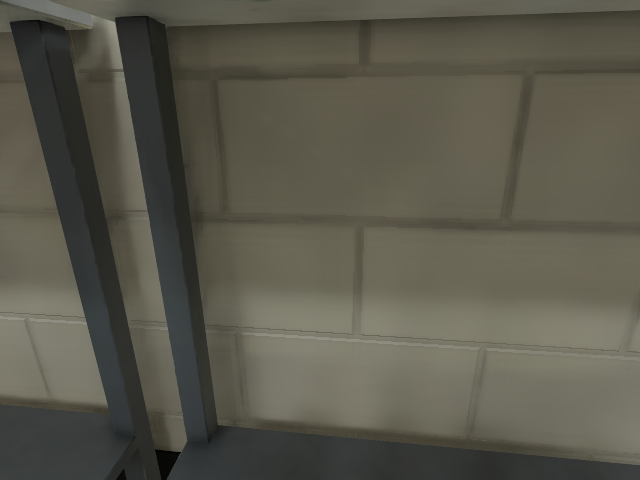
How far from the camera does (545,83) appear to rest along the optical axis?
0.46 m

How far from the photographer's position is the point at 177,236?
495 mm

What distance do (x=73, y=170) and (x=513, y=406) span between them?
75.7 centimetres

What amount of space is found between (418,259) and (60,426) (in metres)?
0.68

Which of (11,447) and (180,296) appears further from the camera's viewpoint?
(11,447)

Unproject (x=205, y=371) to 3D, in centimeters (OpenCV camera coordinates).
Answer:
(-18.2, 20.9, 59.4)

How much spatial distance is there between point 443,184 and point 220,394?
54.2cm

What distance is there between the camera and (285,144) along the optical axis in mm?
526

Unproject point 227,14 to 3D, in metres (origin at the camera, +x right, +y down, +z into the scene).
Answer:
(-0.101, -0.246, 0.408)

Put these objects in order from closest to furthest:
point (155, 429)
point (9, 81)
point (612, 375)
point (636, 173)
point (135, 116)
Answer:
1. point (135, 116)
2. point (636, 173)
3. point (9, 81)
4. point (612, 375)
5. point (155, 429)

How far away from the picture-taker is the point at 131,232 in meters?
0.60

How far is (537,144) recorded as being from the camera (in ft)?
1.60

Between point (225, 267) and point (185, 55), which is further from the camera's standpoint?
point (225, 267)

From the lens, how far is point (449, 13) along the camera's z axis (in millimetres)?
412

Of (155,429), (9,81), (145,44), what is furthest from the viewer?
(155,429)

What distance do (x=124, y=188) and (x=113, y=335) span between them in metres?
0.23

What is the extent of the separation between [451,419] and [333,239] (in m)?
0.39

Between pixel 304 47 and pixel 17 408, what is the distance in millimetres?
809

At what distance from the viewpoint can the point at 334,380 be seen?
2.153ft

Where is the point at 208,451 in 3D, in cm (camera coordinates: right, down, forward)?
(-18.1, 34.3, 60.5)

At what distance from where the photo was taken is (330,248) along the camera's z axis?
572mm

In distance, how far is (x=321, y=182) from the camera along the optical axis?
0.54 metres

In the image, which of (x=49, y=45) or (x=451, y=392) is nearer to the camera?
(x=49, y=45)
